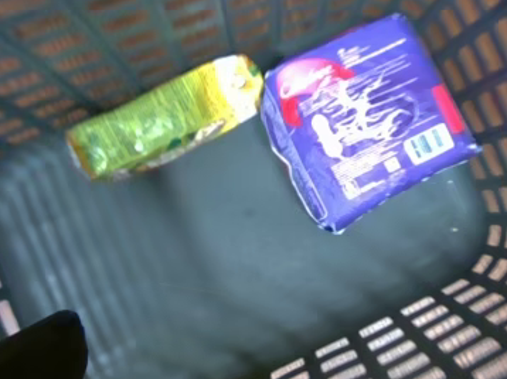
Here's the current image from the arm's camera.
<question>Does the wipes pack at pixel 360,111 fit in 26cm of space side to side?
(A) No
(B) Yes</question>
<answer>B</answer>
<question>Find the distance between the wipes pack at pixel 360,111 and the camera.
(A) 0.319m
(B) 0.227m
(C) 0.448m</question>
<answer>A</answer>
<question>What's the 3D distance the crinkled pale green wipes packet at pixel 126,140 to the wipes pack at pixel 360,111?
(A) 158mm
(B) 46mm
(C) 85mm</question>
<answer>A</answer>
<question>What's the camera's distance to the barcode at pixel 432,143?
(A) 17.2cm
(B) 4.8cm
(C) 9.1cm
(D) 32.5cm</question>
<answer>D</answer>
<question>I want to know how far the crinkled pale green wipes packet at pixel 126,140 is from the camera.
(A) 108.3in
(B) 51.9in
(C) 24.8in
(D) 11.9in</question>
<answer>D</answer>
